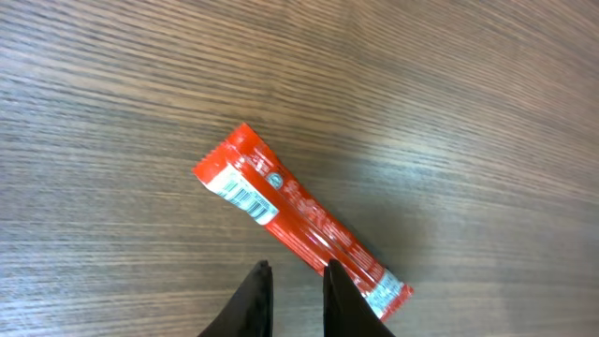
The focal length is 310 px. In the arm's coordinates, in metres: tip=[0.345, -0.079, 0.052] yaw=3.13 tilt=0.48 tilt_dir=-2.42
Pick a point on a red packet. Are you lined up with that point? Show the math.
Red packet: pixel (241, 172)
Going straight down, the gripper lands at: (255, 221)
Gap right in the picture ~ -0.007 m
Gap up in the picture ~ 0.026 m
Picture right, in the arm's axes = (cos(yaw), sin(yaw)) = (cos(3.13), sin(3.13)) = (-1.000, 0.012)
Picture up, in the arm's axes = (-sin(yaw), cos(yaw)) = (-0.012, -1.000)
Move = gap right * picture right + gap up * picture up = -0.007 * (-1.000, 0.012) + 0.026 * (-0.012, -1.000) = (0.007, -0.026) m
Goal = tip + move = (0.345, -0.079) + (0.007, -0.026) = (0.352, -0.105) m
Distance to move = sqrt(0.007**2 + (-0.026)**2) = 0.027 m
Lined up (within 0.02 m)? 0.027 >= 0.02, so no
